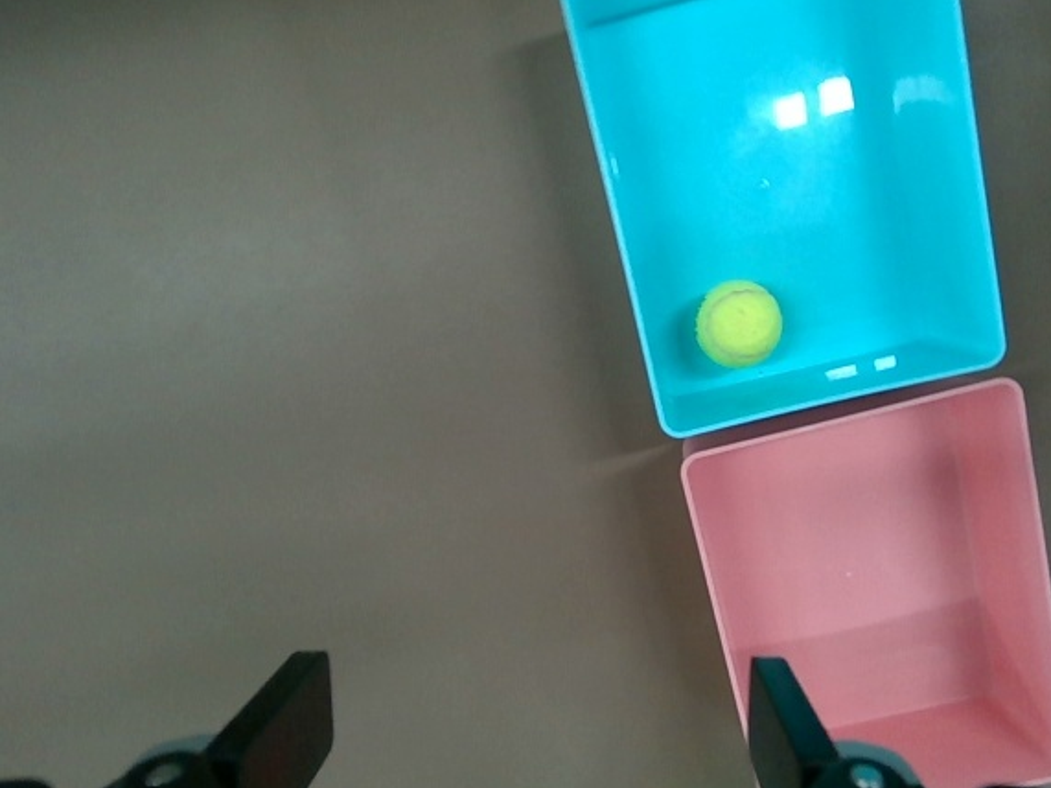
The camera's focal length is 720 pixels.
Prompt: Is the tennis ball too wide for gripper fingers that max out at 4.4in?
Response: No

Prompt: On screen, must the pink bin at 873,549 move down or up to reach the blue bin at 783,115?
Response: Up

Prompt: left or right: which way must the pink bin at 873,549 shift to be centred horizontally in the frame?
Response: Left

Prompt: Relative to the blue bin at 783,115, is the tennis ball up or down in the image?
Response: Down

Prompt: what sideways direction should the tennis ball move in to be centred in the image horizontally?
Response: Left

